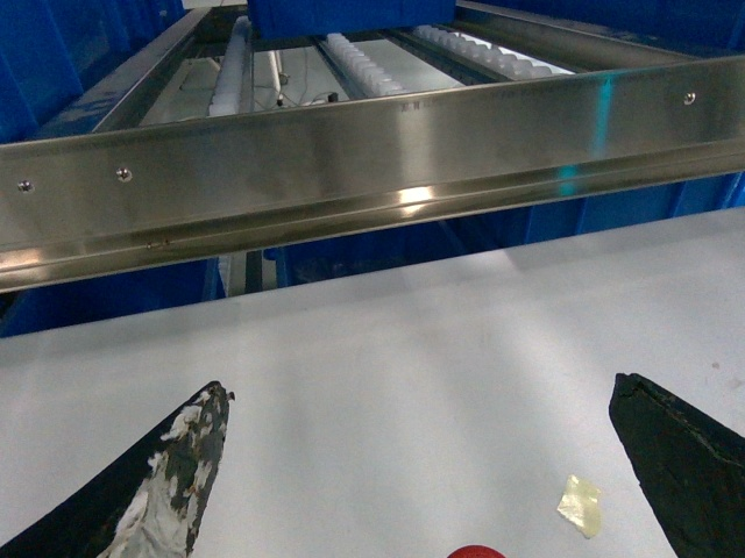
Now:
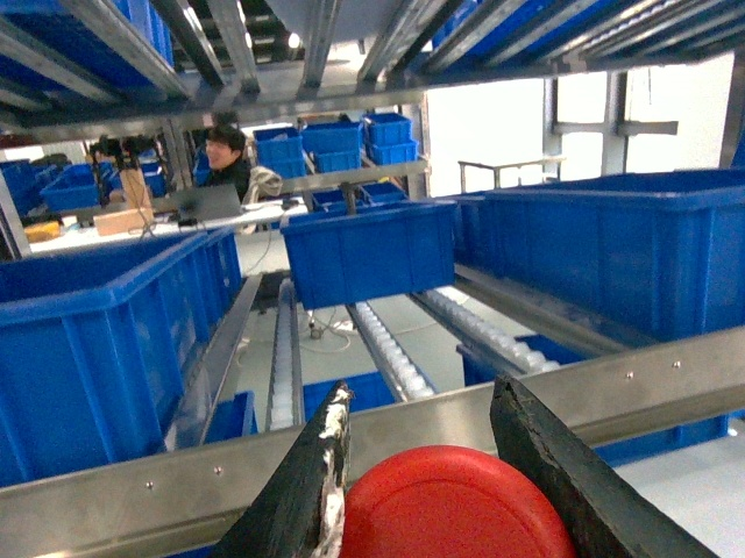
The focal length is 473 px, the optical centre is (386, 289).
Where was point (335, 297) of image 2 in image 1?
[302, 21]
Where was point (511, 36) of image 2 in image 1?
out of view
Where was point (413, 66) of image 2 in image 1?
out of view
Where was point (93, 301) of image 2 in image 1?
out of view
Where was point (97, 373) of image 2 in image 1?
out of view
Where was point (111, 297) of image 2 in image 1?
out of view
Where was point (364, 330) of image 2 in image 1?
[337, 63]
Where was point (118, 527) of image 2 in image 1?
out of view
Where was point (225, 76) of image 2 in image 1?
out of view
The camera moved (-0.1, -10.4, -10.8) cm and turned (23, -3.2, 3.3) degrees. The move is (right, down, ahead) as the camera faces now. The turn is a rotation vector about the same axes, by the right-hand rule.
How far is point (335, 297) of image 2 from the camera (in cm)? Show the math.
In image 1: (302, 21)
Lens distortion: small
Without the rotation = (302, 21) rotated by (-23, 3.2, -3.3) degrees = (330, 240)
Parallax in y = 240 - 297 = -57 px
Pixels from centre = 240 - 289 = -49 px
Depth = (focal length * move down - pixels from centre * move ahead) / parallax = (473 * (-10.4) - (-49) * (-10.8)) / (-57) = (-4919.2 - 529.2) / (-57) = -5448.4 / (-57) = 95.6 cm
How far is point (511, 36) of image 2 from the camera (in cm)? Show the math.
In image 1: out of view, so can't triangulate
Estimated depth ≈ 103.2 cm
